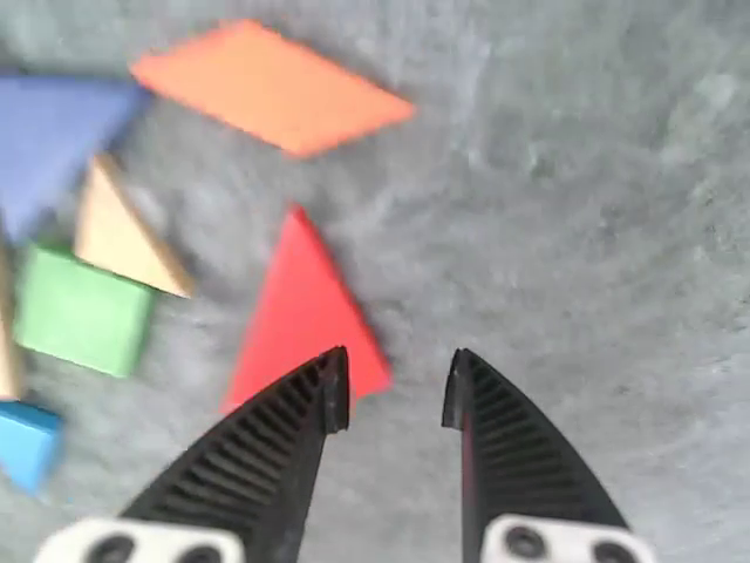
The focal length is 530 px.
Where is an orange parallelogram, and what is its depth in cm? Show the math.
Position in the image: (272, 85)
Opposite edges: (252, 134), (293, 43)
Apparent size = √((293 − 252)² + (134 − 43)²) = 100 px
True size ≈ 2.7 cm
Depth = focal length × true size / apparent size = 530 × 2.7 / 100 = 14.3 cm
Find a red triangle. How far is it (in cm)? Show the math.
Position in the image: (299, 317)
Opposite edges: (255, 307), (379, 347)
Apparent size = √((379 − 255)² + (347 − 307)²) = 130 px
True size ≈ 4.4 cm
Depth = focal length × true size / apparent size = 530 × 4.4 / 130 = 17.9 cm
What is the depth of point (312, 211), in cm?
16.6
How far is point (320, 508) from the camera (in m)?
0.21
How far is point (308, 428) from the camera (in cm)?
10.3
